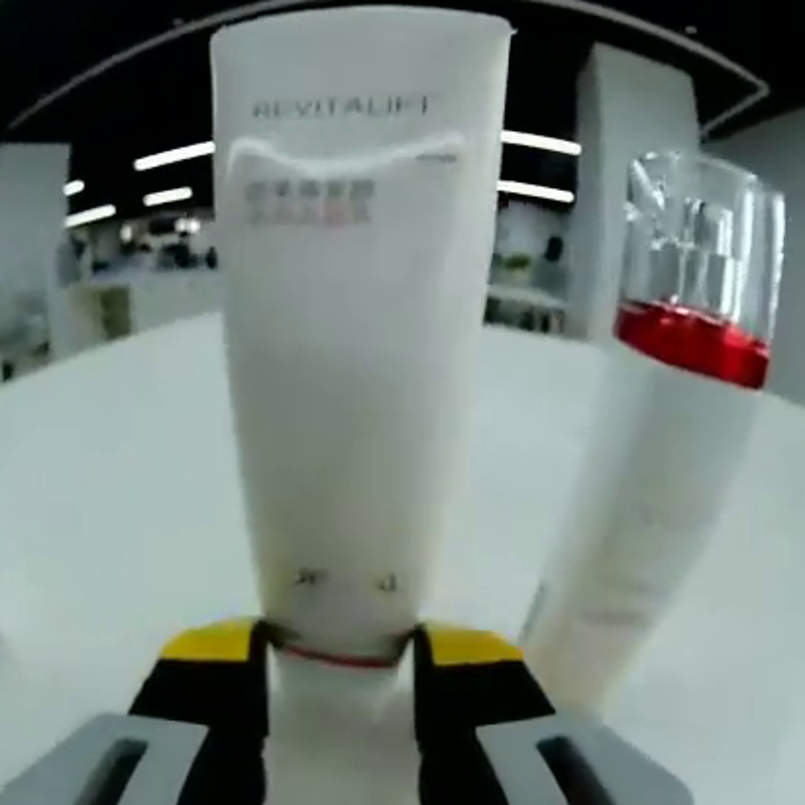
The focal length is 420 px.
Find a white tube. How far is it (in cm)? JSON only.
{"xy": [362, 112], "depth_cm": 4.5}
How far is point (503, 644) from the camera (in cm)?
8.7
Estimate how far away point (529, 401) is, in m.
0.416
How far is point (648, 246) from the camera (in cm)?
7.2
